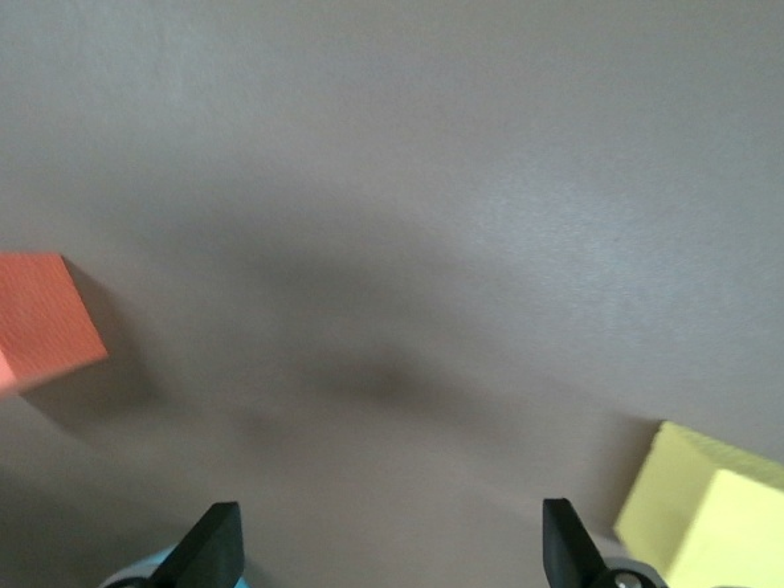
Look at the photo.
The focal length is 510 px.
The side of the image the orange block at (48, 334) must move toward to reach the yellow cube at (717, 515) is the right.
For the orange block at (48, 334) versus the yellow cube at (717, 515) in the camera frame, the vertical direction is up.
